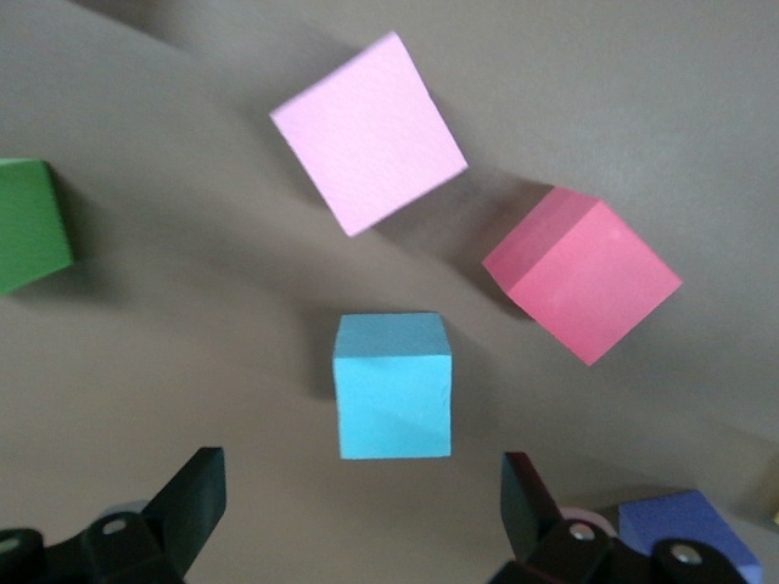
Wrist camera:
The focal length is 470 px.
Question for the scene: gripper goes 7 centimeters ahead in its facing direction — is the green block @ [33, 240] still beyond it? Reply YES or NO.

YES

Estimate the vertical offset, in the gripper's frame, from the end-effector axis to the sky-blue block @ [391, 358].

It's 0.027 meters up.

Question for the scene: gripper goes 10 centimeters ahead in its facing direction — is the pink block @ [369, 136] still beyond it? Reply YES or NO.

NO

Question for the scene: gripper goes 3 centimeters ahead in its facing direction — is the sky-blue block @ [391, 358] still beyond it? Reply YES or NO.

YES

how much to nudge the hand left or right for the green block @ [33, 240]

Roughly 0.178 meters left.

